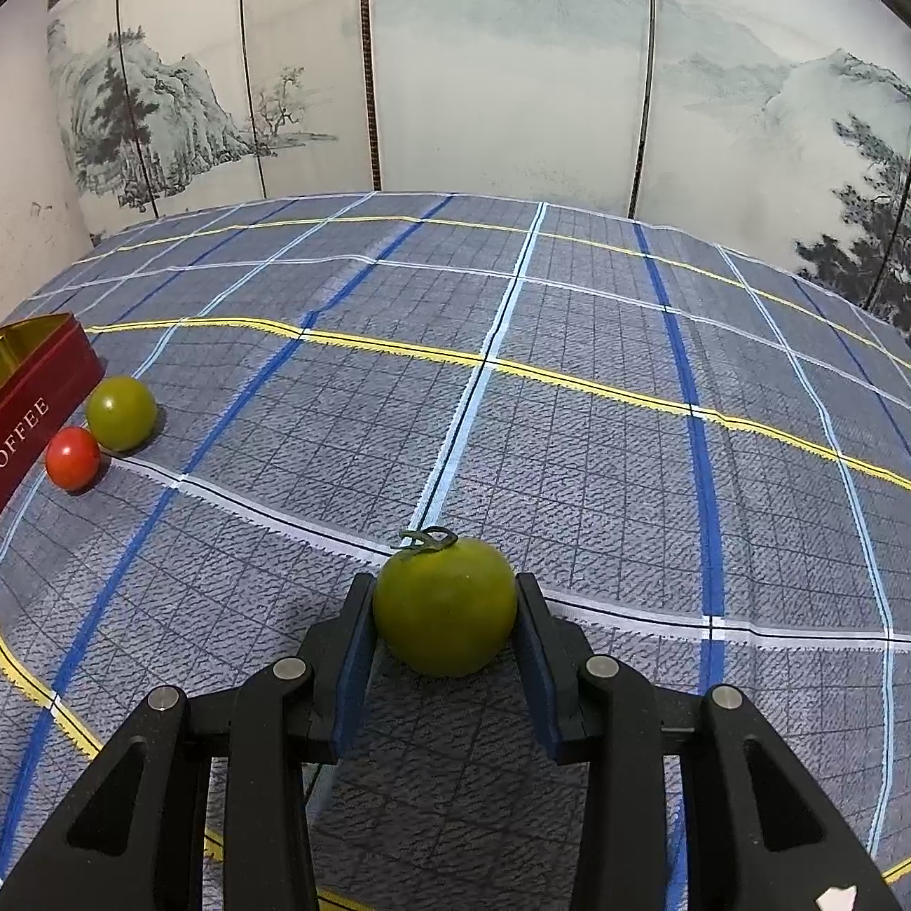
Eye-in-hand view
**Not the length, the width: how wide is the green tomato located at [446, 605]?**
approximately 1.4 inches

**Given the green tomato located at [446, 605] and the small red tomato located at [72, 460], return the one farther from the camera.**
the small red tomato

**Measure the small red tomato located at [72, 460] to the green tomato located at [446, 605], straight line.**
approximately 7.1 inches

